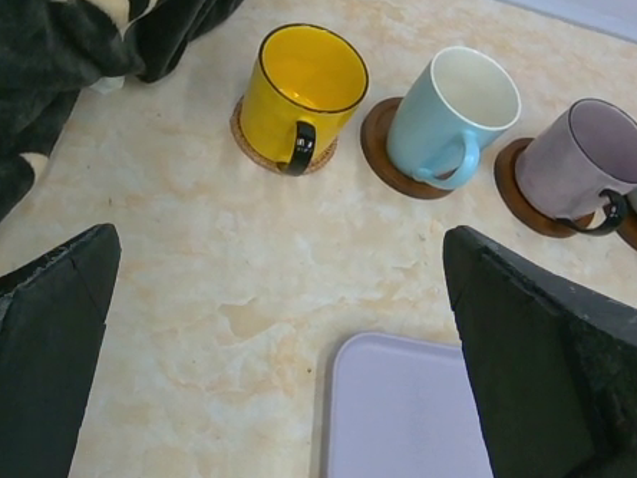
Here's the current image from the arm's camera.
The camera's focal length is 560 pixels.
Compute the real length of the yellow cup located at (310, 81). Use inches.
That's around 4.5 inches.
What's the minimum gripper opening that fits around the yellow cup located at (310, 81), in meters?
0.079 meters or so.
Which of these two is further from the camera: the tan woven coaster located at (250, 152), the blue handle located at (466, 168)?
The tan woven coaster.
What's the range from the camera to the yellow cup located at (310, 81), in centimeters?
That's 48.8 centimeters.
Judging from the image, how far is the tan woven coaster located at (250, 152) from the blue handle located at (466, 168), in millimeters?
Around 175 millimeters.
